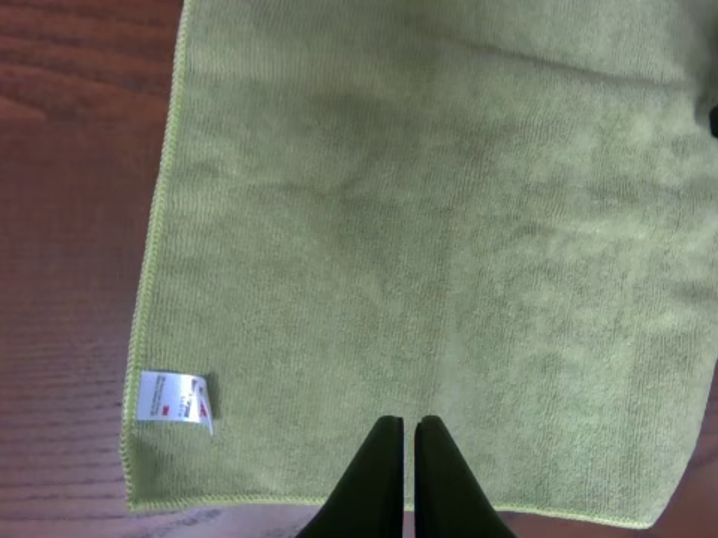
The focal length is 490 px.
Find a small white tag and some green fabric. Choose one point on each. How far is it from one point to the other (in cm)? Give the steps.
Small white tag: at (171, 401), depth ≈ 22.2 cm
Green fabric: at (450, 202), depth ≈ 24.4 cm
Offset in the image plane ≈ 16.1 cm
Depth offset = 24.4 - 22.2 = 2.2 cm
Straight-line distance = √(offset in the image plane² + depth offset²) = √(16.1² + 2.2²) = 16.2 cm
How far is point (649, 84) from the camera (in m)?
0.26
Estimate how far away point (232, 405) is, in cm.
22.7
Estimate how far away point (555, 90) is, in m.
0.25
